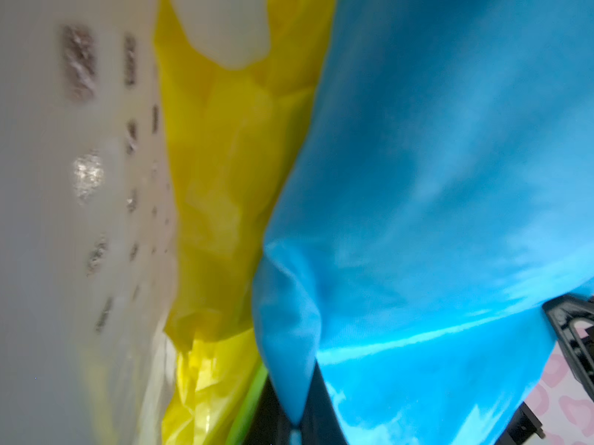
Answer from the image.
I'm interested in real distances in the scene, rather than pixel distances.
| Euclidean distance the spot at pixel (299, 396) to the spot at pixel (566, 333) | 7.0 in |
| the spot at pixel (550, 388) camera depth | 21.7 in |
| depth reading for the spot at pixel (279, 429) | 2.3 in |
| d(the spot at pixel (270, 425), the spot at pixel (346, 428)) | 3.5 in |
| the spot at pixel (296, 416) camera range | 2.5 in |
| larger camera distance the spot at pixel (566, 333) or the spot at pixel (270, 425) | the spot at pixel (566, 333) |
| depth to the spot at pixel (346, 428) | 5.0 in |
